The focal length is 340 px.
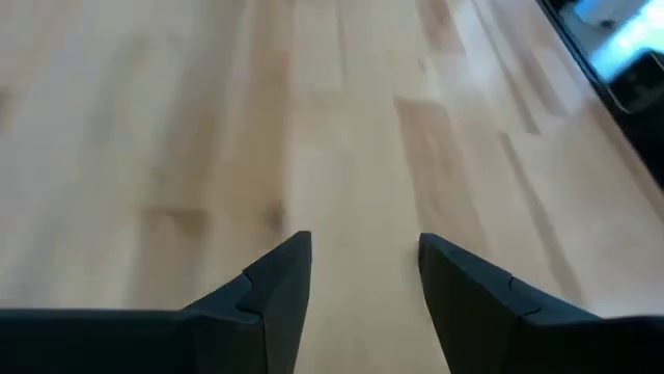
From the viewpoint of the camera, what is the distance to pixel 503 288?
6.8 cm

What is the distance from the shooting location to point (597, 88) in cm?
35.5

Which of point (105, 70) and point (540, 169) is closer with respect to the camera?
point (105, 70)

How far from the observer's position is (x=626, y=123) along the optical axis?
1.078ft

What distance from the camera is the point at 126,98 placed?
0.229m

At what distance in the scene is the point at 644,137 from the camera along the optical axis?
0.321 metres

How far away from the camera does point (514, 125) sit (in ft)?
0.971

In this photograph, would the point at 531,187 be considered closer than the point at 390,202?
No

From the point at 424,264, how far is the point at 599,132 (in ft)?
1.059

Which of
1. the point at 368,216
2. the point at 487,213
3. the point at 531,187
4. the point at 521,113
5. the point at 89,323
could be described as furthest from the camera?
the point at 521,113

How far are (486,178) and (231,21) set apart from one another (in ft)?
0.825

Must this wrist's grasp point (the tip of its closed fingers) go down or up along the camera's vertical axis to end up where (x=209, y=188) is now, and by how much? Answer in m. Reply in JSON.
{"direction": "up", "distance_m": 0.020}

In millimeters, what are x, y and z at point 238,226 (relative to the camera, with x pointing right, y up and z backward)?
(-57, -22, -197)

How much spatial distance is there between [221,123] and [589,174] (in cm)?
30.1

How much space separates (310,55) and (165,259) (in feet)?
0.662

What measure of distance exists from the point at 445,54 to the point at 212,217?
0.271 meters

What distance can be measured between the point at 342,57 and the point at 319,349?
0.236 metres

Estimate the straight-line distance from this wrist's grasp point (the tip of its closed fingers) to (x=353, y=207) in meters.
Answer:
0.110

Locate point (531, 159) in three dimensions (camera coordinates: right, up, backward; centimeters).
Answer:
(16.3, 2.5, -27.7)

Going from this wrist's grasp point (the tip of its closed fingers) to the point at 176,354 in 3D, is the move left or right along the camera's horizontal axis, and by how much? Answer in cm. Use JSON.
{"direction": "left", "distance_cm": 2.7}

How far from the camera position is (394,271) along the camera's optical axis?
0.660 feet

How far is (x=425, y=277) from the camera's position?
0.096 m

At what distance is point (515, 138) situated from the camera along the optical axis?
28.6 centimetres

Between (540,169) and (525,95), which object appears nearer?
(540,169)

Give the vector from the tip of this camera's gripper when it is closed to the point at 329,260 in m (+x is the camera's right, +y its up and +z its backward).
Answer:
(-0.014, -0.022, -0.087)

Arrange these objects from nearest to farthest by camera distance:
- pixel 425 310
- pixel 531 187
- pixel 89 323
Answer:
pixel 89 323 → pixel 425 310 → pixel 531 187

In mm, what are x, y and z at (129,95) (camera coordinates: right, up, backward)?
(-143, 66, -231)
